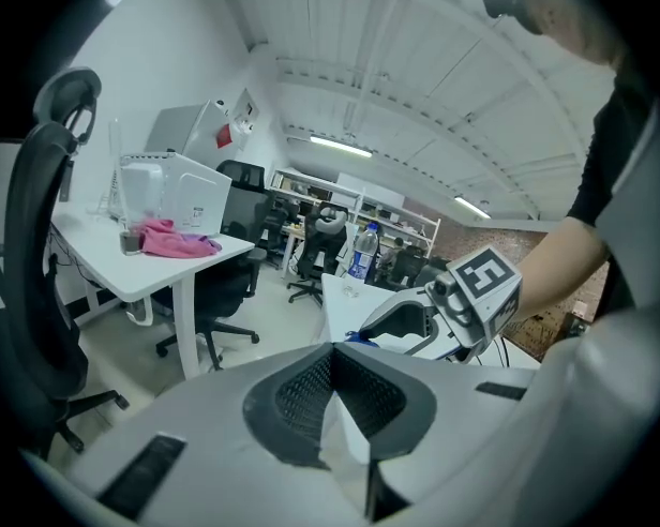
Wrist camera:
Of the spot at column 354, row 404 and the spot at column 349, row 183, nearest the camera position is the spot at column 354, row 404.
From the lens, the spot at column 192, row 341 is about 51 cm away.
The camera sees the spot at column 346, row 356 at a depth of 9 cm.
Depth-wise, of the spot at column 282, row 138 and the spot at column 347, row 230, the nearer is the spot at column 347, row 230.
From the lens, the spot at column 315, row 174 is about 396 cm away.
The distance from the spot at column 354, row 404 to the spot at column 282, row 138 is 408 cm.
